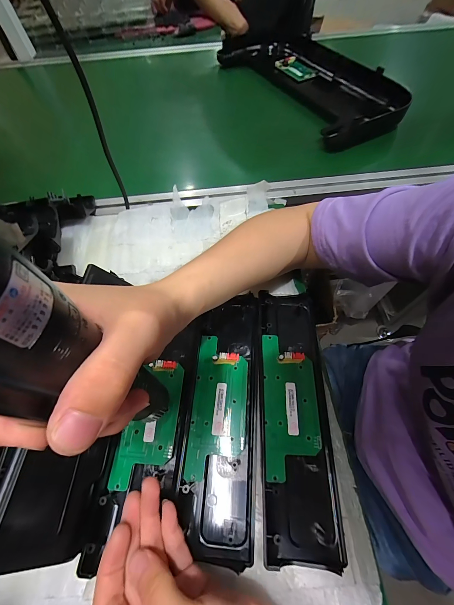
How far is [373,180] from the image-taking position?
43.4 centimetres

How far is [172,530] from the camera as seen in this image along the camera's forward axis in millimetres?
193

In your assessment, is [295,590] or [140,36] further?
[140,36]

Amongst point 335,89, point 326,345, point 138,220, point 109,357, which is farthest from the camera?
point 326,345

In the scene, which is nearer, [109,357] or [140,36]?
[109,357]

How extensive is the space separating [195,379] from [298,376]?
11.1 centimetres

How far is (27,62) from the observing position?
0.76 m

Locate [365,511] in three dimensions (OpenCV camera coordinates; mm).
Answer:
(187, 282, 350)

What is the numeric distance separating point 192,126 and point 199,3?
0.66m

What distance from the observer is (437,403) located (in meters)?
0.23

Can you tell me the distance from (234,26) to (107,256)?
94.5 centimetres

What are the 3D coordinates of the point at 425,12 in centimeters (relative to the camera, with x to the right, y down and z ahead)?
(103.3, -151.3, 135.0)

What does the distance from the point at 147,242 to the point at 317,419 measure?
1.047ft

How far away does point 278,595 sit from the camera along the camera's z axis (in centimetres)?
20.3

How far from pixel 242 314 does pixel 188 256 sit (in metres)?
0.12

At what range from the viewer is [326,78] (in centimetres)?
60.0

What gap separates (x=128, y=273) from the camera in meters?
0.36

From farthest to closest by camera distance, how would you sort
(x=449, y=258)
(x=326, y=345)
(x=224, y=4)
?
(x=326, y=345) > (x=224, y=4) > (x=449, y=258)

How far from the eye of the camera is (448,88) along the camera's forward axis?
865 millimetres

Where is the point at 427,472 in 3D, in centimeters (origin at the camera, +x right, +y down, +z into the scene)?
(23.1, 19.5, 29.8)

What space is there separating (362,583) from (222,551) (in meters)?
0.11

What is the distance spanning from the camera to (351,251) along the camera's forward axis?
0.848 feet

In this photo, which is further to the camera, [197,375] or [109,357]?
[197,375]
